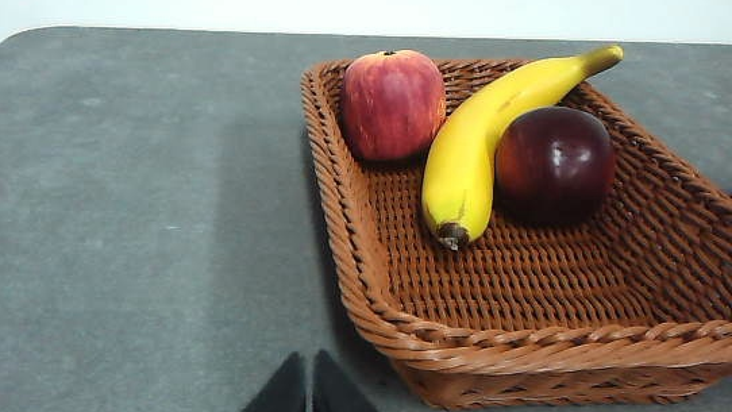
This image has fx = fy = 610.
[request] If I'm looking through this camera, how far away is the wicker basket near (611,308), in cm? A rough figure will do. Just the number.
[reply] 31
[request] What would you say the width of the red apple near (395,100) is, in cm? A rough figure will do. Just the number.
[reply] 7
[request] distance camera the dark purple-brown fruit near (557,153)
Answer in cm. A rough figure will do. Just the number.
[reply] 33
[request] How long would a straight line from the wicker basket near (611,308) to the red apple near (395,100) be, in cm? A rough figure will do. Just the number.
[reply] 17
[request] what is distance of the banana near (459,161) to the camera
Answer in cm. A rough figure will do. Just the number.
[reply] 35
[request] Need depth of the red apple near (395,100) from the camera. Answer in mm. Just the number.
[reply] 378
